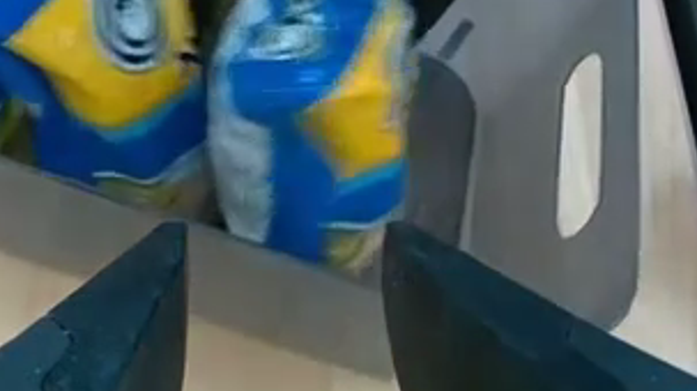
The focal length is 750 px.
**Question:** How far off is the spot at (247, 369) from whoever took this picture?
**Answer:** 22.3 cm

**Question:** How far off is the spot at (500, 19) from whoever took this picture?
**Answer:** 27.1 cm

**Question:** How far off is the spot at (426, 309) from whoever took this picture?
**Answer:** 9.2 cm

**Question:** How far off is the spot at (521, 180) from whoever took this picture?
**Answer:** 25.7 cm

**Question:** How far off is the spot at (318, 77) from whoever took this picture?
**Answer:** 12.7 cm

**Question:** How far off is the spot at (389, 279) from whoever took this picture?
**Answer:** 10.5 cm

